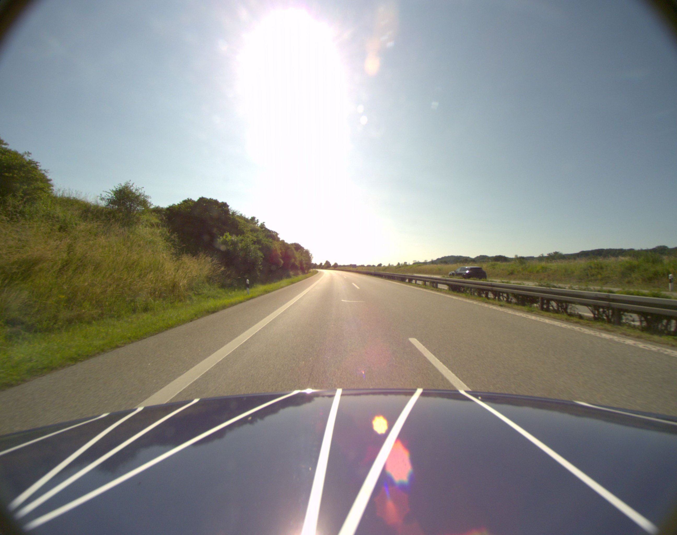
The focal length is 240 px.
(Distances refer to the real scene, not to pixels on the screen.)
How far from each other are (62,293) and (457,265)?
57.1 m

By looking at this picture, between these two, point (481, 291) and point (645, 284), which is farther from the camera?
point (645, 284)

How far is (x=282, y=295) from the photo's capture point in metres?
14.9

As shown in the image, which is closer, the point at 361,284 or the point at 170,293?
the point at 170,293

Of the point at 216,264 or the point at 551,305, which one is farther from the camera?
the point at 216,264

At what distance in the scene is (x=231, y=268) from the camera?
22.1 meters

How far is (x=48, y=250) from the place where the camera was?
28.2ft

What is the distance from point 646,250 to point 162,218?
4309 centimetres

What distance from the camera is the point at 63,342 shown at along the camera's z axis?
652 centimetres

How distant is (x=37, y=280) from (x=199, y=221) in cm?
1637

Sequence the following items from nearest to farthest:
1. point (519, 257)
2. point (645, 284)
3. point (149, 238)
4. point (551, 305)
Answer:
point (551, 305)
point (149, 238)
point (645, 284)
point (519, 257)

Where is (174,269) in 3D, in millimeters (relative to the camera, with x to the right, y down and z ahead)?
(-10453, -65, 15015)

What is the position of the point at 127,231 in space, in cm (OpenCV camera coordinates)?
(-1380, -254, 1547)

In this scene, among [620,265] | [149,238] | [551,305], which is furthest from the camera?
[620,265]

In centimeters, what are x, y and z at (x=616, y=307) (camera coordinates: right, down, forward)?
(598, 80, 513)

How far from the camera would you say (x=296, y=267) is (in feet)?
184

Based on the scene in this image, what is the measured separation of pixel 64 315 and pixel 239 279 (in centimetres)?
1428

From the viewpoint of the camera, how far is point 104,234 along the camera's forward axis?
13098mm

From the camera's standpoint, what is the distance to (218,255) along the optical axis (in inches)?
851

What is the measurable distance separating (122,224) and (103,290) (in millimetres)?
7776

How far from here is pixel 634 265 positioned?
1974 cm

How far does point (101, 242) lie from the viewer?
37.0ft

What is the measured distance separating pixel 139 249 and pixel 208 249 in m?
7.57
